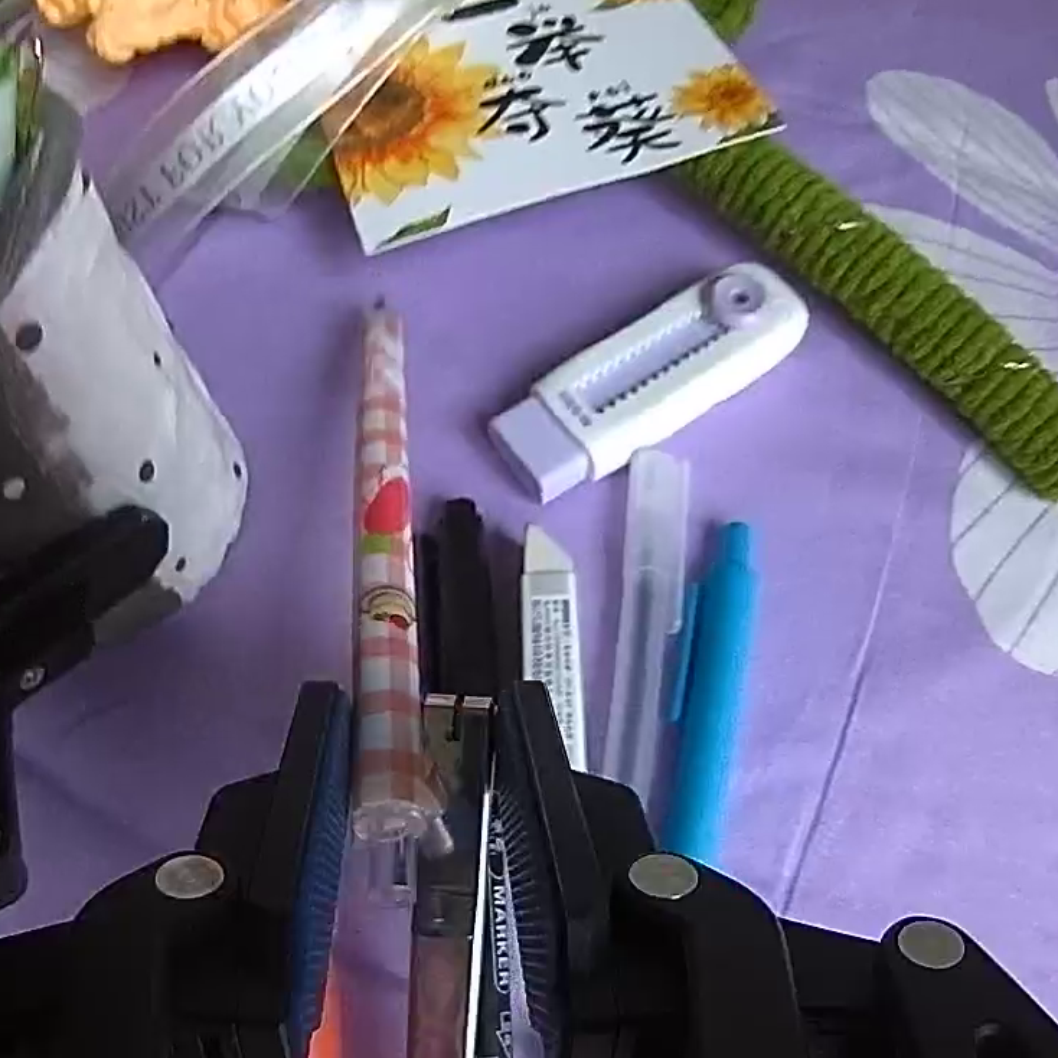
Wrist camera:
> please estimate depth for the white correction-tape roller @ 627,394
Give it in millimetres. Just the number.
184
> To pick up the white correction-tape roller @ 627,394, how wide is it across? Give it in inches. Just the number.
1.0
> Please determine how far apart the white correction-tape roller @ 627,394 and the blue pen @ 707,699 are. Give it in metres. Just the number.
0.066
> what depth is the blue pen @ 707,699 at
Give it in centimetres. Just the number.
15.7
